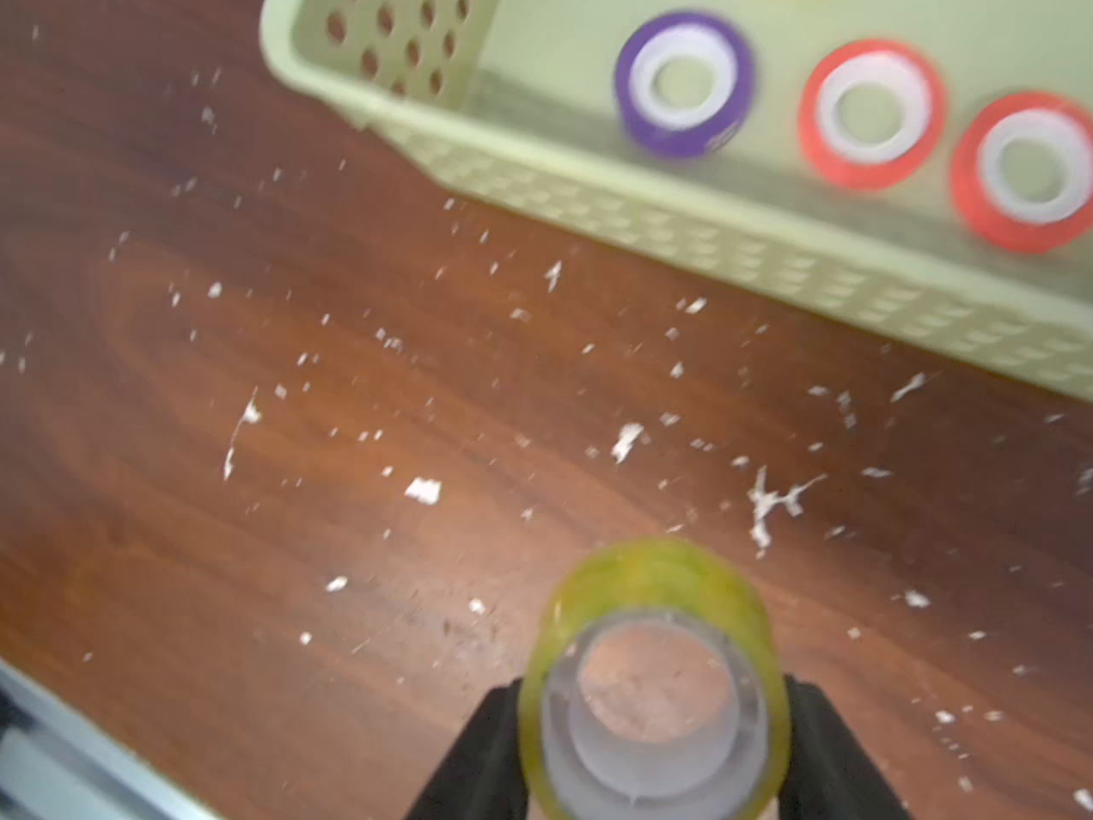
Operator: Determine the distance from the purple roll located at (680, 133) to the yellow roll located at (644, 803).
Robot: ~21.5 centimetres
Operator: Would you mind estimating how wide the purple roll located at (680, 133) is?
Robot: ~5.7 centimetres
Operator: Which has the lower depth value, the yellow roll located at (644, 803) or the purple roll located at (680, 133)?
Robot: The yellow roll
